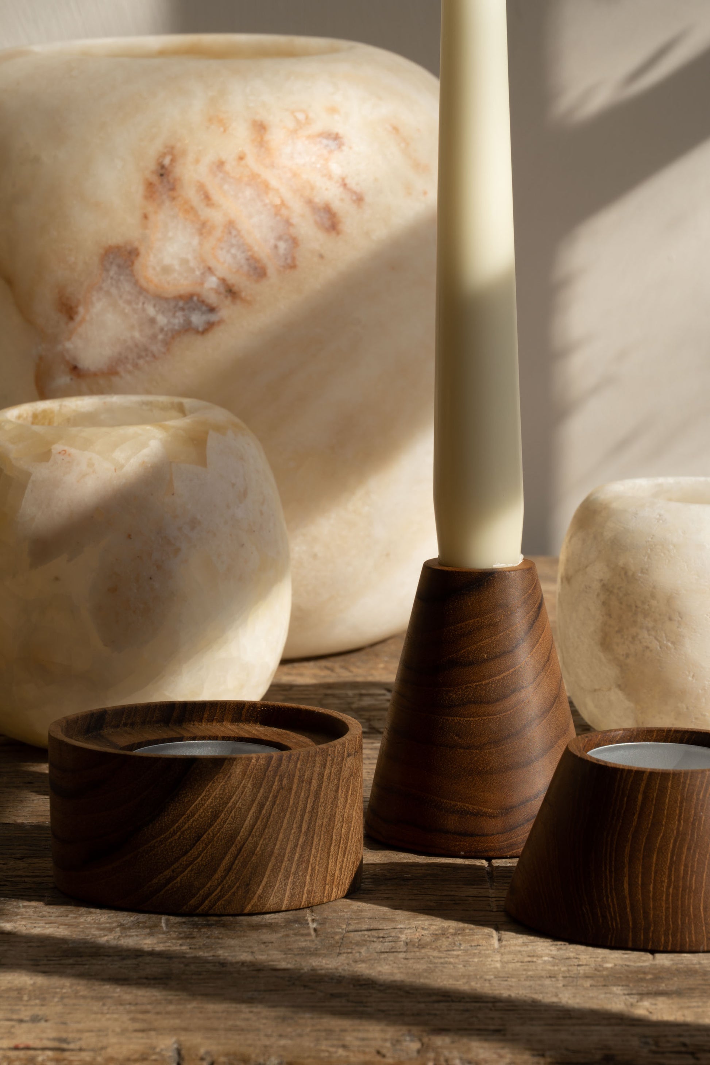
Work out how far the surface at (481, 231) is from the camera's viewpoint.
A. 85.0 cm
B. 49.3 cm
B

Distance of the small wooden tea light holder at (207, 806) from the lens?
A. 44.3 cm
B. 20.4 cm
A

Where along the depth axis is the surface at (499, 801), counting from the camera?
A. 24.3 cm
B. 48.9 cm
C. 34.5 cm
B

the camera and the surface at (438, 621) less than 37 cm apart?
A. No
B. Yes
A

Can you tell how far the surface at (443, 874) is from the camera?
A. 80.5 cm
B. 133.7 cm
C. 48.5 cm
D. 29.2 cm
C

